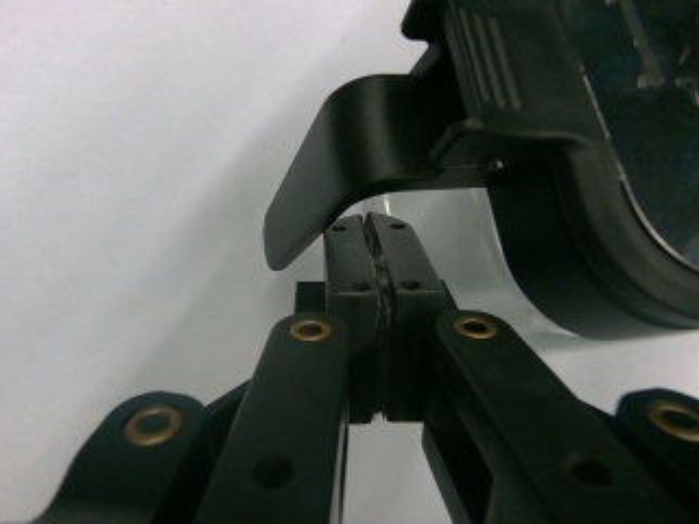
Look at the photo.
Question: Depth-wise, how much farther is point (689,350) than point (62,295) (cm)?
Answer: 4.8 centimeters.

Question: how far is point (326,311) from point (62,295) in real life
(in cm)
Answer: 8.0 centimeters.

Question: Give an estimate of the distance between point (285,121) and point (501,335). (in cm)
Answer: 10.6 centimeters.

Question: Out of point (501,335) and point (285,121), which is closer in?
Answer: Point (501,335).

